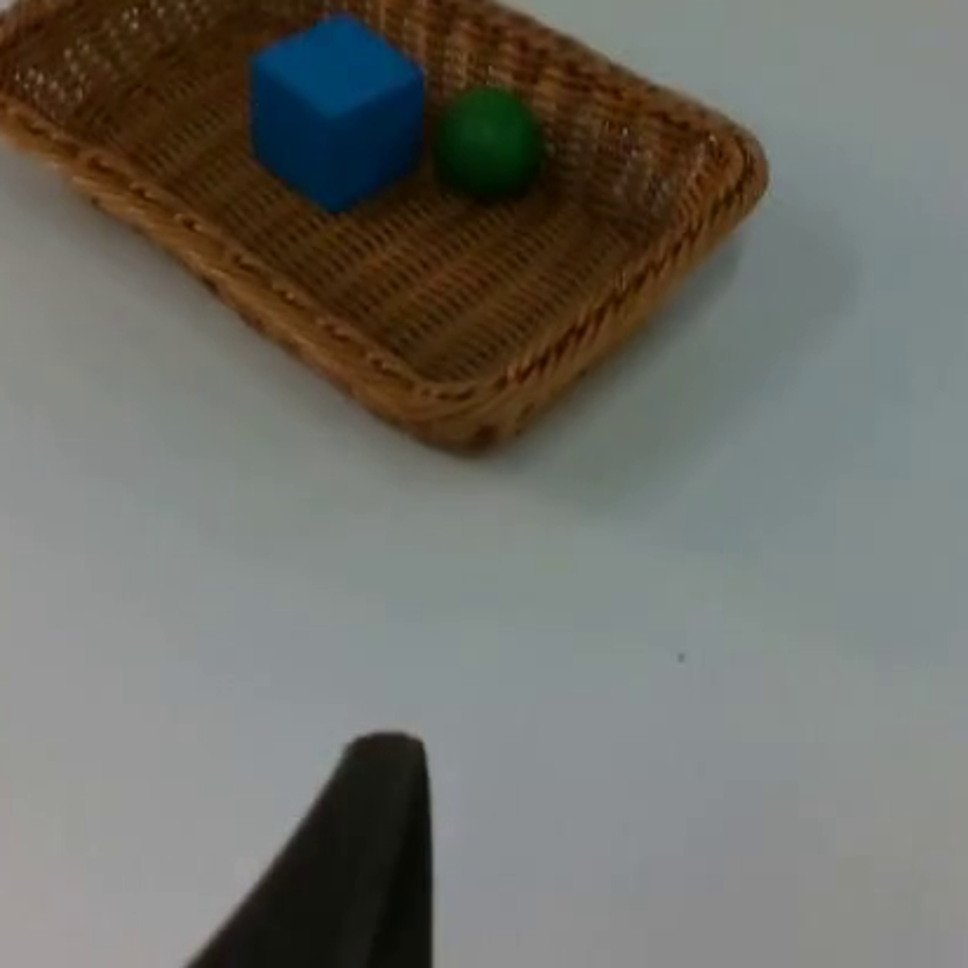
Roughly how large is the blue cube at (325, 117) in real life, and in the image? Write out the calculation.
Real size ~ 7.7 cm
Edge pixels: (257, 156), (416, 66)
Size in pixels = sqrt((416 - 257)**2 + (156 - 66)**2) = 183 px
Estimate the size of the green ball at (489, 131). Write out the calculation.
Real size ~ 4.4 cm
Edge pixels: (489, 88), (489, 198)
Size in pixels = 198 - 88 = 110 px
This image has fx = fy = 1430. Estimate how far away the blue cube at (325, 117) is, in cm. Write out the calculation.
Depth = focal length * real size / size in pixels = 1430 * 7.7 / 183 = 60.2 cm
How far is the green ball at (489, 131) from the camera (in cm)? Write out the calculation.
Depth = focal length * real size / size in pixels = 1430 * 4.4 / 110 = 57.2 cm
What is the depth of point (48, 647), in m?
0.46
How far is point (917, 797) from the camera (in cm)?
44.3
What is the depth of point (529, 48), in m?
0.59
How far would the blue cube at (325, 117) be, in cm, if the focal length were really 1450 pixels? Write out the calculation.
Depth = focal length * real size / size in pixels = 1450 * 7.7 / 183 = 61.0 cm
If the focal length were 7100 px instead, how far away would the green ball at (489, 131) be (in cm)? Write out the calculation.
Depth = focal length * real size / size in pixels = 7100 * 4.4 / 110 = 284.0 cm
